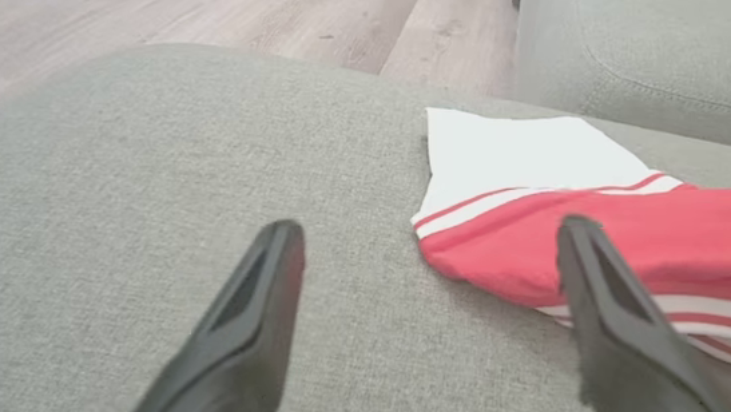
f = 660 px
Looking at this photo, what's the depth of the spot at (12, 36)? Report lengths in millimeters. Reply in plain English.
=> The camera is separated from the spot at (12, 36) by 1268 millimetres.
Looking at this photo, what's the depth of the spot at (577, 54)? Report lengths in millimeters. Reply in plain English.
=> The camera is separated from the spot at (577, 54) by 706 millimetres.
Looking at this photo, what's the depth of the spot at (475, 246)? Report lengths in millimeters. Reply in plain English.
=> The camera is separated from the spot at (475, 246) by 279 millimetres.
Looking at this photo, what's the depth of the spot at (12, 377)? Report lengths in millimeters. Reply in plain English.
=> The camera is separated from the spot at (12, 377) by 232 millimetres.
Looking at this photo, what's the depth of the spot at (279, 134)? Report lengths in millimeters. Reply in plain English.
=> The camera is separated from the spot at (279, 134) by 375 millimetres.
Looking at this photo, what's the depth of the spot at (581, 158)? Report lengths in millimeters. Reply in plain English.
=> The camera is separated from the spot at (581, 158) by 348 millimetres.
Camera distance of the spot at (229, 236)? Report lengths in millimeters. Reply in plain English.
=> The distance between the lens and the spot at (229, 236) is 297 millimetres.
